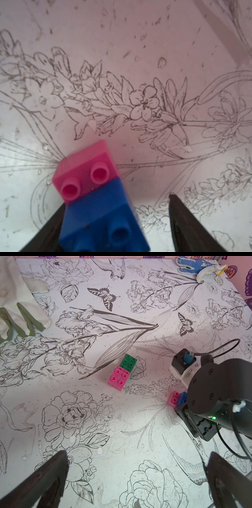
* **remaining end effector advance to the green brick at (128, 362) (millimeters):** 255
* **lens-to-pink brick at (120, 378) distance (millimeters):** 279
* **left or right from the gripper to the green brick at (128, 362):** left
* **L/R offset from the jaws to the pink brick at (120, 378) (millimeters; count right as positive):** -36
